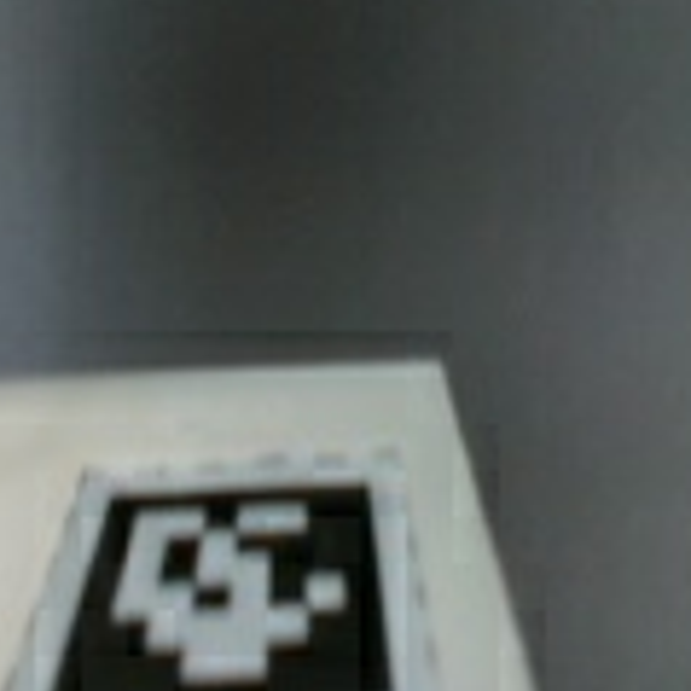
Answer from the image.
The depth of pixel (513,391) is 6.3 in.
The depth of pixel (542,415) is 6.3 in.
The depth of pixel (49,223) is 5.9 in.
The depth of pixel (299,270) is 6.0 in.
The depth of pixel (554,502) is 6.4 in.
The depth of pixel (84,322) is 6.0 in.
